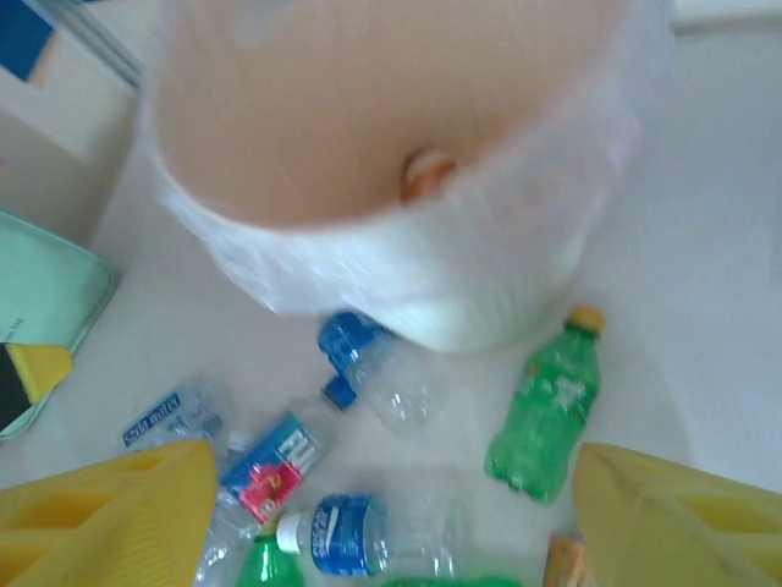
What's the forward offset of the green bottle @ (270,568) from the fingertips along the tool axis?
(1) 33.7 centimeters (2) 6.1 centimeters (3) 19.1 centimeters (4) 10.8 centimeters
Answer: 3
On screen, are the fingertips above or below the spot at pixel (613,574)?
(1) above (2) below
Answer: 1
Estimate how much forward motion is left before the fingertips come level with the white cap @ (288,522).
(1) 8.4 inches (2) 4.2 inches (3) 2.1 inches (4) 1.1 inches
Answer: 1
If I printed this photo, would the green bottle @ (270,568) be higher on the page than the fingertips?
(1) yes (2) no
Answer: 2
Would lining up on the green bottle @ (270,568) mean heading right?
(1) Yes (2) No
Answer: 2
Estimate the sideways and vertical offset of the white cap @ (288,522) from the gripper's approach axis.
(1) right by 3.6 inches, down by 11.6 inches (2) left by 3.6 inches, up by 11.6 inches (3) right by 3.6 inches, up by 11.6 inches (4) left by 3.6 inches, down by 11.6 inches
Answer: 4
